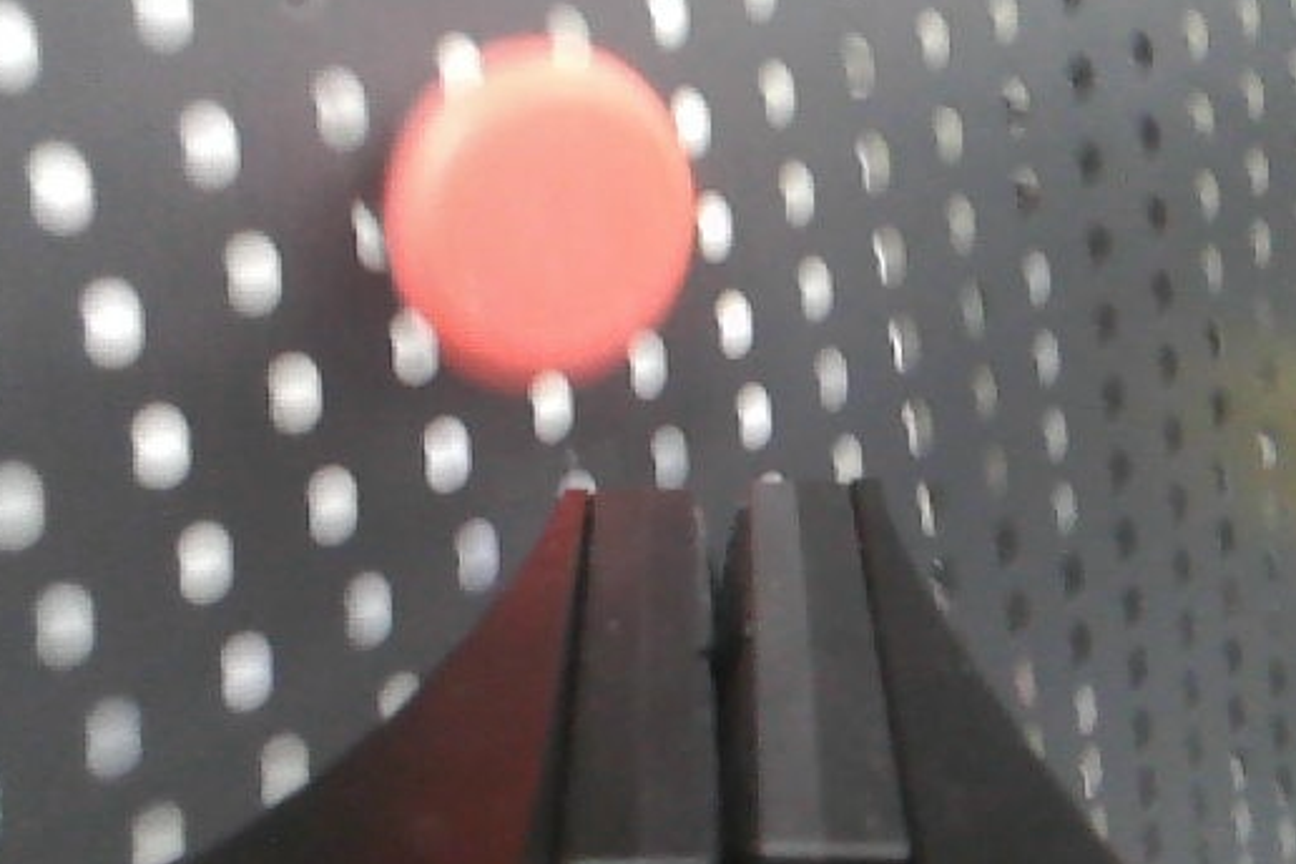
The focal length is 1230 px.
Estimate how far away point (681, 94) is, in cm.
18.2
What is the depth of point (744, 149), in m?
0.19
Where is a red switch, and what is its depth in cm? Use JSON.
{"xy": [541, 194], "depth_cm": 14.2}
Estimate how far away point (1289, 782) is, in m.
0.29
